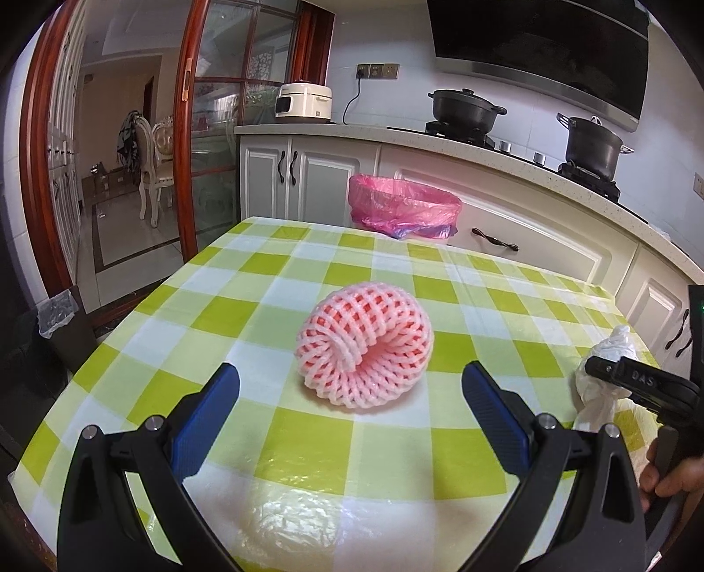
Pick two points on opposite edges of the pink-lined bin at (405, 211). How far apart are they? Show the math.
Real size: about 22.6 cm
Edge pixels: (347, 198), (457, 220)
Size in pixels = sqrt((457 - 347)^2 + (220 - 198)^2) = 112 px
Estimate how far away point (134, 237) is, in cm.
175.5
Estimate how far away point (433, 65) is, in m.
0.91
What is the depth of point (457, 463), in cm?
14.9
